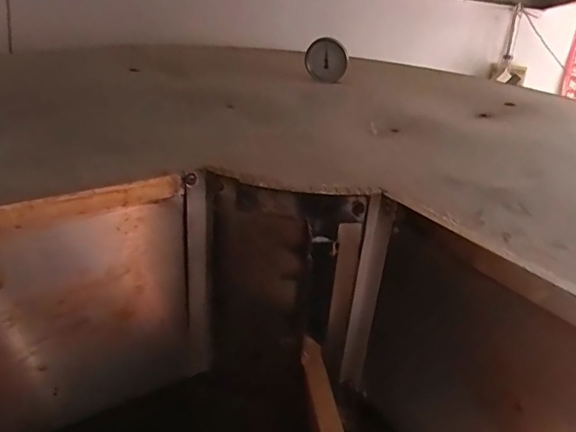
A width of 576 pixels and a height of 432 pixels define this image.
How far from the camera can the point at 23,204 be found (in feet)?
1.40

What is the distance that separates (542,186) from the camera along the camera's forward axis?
546mm

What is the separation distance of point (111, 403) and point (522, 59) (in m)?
1.55

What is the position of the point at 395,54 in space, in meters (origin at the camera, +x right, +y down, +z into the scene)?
(0.384, -0.579, 1.597)

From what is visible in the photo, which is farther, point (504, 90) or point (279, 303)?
point (504, 90)

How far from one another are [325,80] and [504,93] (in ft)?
1.27

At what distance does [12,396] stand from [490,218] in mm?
561

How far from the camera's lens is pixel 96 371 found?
544mm

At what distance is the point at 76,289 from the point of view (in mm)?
487

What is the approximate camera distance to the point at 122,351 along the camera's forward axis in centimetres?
55.3

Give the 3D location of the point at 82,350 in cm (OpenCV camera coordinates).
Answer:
(-24.2, 15.8, 52.4)

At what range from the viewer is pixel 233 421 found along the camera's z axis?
624 mm

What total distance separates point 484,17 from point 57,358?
1.54m

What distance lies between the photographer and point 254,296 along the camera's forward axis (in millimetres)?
578

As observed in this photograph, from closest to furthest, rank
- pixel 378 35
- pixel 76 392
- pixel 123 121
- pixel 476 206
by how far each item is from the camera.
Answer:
pixel 476 206
pixel 76 392
pixel 123 121
pixel 378 35

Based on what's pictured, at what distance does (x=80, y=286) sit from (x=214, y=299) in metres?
0.16

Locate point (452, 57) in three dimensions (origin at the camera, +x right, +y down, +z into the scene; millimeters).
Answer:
(565, -544, 1528)

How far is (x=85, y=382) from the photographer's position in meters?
0.54

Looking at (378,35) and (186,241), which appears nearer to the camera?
(186,241)

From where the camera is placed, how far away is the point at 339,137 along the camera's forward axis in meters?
0.70

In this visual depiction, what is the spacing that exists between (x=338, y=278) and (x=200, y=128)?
0.70 m

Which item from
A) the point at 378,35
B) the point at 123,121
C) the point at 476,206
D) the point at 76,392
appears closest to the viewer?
the point at 476,206

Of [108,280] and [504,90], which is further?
[504,90]
